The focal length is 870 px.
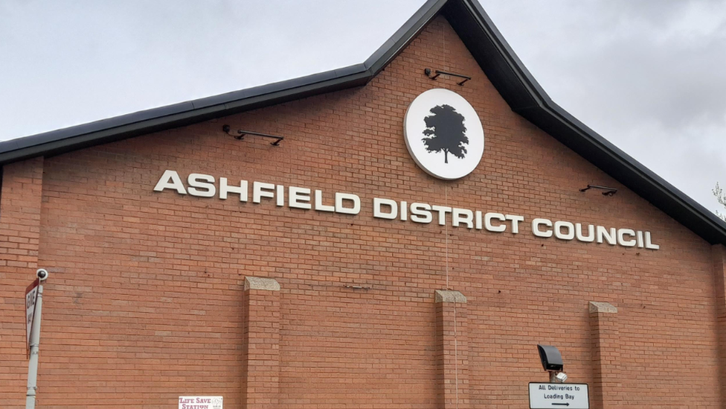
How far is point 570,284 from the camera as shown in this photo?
16781 millimetres

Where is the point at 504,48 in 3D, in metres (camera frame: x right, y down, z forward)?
(2.64, -2.90, 16.22)

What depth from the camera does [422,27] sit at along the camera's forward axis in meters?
16.0

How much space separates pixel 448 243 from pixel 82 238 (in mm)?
6431

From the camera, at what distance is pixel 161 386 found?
12.9 m

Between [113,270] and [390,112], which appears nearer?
[113,270]

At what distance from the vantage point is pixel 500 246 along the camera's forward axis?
16281 mm

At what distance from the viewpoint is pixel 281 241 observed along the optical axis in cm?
1428

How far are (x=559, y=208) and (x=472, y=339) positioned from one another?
3.40m

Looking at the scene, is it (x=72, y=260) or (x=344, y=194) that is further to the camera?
(x=344, y=194)

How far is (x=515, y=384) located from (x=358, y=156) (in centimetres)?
504

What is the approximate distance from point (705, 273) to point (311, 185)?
893 cm

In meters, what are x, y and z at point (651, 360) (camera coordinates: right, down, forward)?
(5.71, 3.07, 17.17)

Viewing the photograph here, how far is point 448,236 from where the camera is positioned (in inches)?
623

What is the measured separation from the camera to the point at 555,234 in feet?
55.4

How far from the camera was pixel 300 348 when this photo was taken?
14.0m

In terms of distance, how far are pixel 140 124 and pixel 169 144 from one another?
2.64ft

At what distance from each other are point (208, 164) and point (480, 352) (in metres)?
5.89

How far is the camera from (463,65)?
663 inches

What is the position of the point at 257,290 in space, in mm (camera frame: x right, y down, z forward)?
(-1645, 1337, 13578)

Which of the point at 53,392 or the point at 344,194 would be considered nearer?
the point at 53,392
